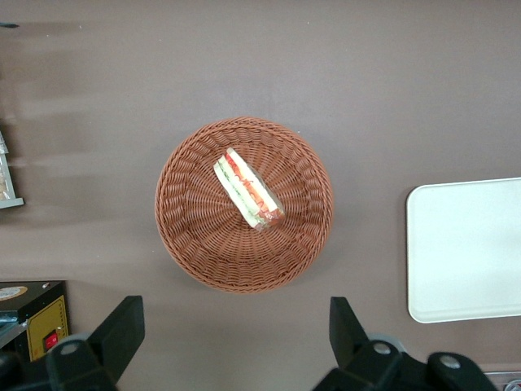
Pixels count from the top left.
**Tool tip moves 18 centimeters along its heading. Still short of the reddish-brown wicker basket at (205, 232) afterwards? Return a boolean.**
true

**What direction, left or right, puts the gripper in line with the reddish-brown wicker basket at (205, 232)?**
The reddish-brown wicker basket at (205, 232)? left.

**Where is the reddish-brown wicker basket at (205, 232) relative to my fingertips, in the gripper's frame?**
Move the gripper 8.8 centimeters to the left, 7.3 centimeters down and 39.8 centimeters forward.

